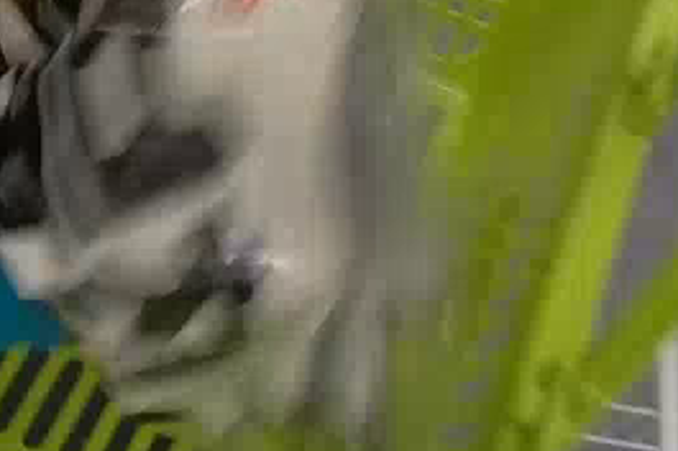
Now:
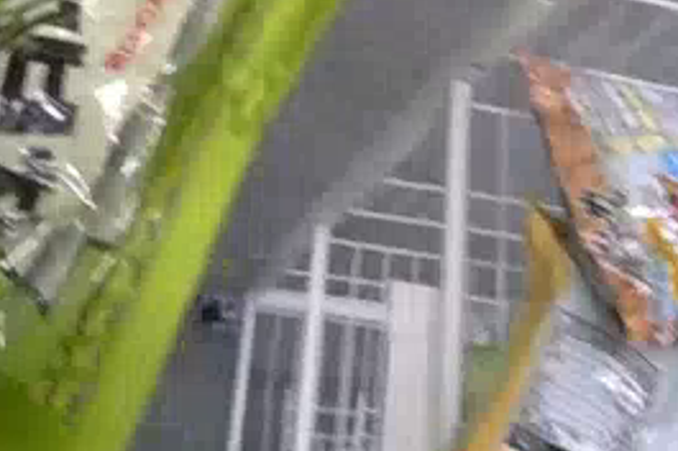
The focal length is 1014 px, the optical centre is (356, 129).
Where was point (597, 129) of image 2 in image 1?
out of view
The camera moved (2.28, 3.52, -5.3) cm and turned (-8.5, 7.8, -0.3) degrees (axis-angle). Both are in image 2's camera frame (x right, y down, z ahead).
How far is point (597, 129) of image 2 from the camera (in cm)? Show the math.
In image 1: out of view, so can't triangulate
Depth ≈ 46.2 cm
